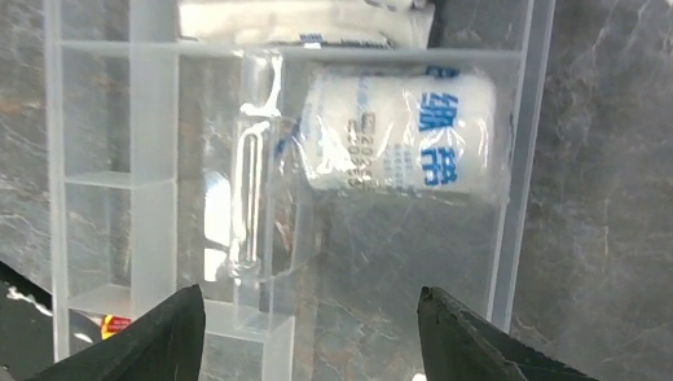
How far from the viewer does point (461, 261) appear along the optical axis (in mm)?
183

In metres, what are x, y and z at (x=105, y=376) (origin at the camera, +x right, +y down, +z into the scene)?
(-0.035, 0.028, 0.082)

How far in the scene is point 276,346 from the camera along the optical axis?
0.203 m

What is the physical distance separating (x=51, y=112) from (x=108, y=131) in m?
0.027

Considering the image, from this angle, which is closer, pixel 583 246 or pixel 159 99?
pixel 583 246

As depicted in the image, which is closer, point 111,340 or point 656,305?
point 111,340

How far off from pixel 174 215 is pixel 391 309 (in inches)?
3.45

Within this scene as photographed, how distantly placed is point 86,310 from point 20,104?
0.086 metres

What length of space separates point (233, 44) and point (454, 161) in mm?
84

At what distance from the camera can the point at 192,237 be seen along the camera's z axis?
20.7cm

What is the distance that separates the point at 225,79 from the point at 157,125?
0.032m

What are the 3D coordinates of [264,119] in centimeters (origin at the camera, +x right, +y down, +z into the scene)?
(-2.5, -2.4, 19.5)

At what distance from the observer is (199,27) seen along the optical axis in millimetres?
188

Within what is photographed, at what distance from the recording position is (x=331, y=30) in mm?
182

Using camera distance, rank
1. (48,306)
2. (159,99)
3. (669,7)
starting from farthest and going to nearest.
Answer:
(48,306)
(159,99)
(669,7)

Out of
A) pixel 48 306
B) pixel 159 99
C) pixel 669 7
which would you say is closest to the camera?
pixel 669 7

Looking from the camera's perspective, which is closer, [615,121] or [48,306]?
[615,121]

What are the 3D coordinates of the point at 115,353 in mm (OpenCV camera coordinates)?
(-38, 28, 93)

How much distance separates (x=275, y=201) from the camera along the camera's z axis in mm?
197

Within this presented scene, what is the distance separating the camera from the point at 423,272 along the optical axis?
7.34 inches

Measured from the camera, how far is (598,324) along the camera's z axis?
17.4cm

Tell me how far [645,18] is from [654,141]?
34 mm

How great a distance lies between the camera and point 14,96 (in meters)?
0.220
